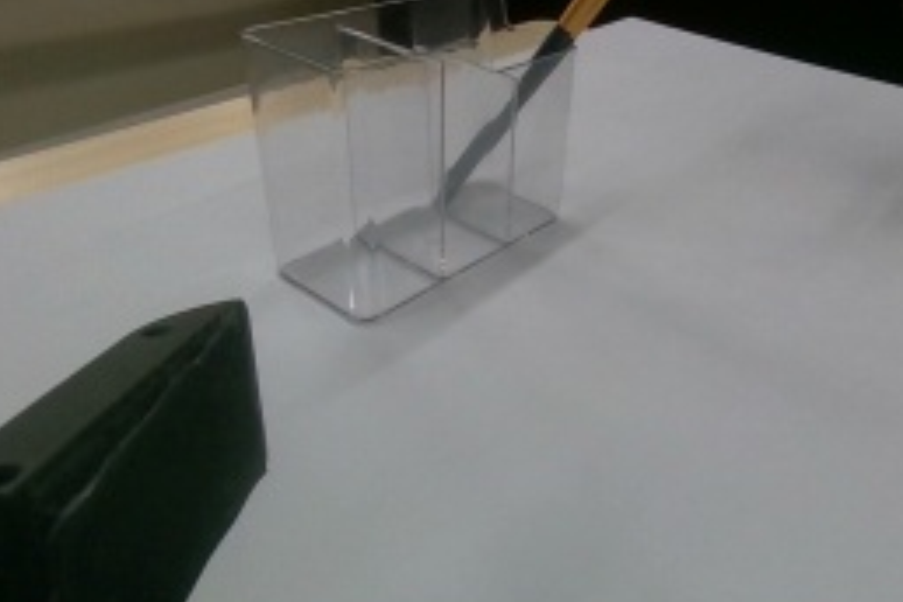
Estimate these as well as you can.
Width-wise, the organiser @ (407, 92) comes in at 13 cm.
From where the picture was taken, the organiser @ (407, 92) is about 26 cm away.
